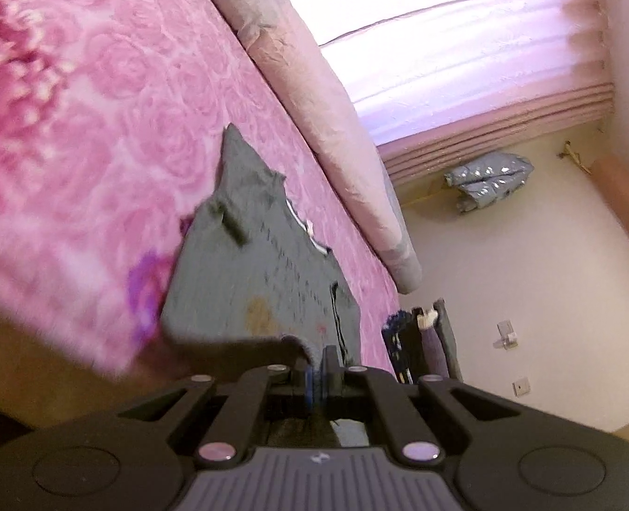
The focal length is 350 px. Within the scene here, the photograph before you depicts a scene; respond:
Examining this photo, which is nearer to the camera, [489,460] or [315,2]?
[489,460]

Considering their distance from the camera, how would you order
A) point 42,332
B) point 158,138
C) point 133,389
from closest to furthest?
point 42,332
point 133,389
point 158,138

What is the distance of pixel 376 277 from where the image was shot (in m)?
1.177

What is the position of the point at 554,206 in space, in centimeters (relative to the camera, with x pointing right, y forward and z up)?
(173.5, 209.8, 38.0)

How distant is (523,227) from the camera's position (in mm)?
2149

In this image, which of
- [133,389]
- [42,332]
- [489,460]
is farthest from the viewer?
[133,389]

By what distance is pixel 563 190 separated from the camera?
2.118m

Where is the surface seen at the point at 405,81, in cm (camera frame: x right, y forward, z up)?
(54.3, 188.5, 105.3)

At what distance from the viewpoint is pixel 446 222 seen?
247.6cm

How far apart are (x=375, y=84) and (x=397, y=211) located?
88.8 cm

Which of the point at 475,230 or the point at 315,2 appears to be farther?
the point at 475,230

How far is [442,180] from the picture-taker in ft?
7.888

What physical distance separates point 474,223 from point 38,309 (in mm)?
2582

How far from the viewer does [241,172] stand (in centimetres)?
46.3

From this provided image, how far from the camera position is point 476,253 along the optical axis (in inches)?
87.98

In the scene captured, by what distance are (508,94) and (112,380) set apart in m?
2.548

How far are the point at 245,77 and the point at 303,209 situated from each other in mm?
306

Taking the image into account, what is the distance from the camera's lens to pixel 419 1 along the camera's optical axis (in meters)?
1.507

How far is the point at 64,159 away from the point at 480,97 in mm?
2377

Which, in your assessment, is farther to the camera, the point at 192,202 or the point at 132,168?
the point at 192,202

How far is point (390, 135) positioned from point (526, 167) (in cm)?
102.0

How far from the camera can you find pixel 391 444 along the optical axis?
61mm

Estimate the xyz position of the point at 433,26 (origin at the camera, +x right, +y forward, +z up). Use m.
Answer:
(0.671, 1.621, 1.325)
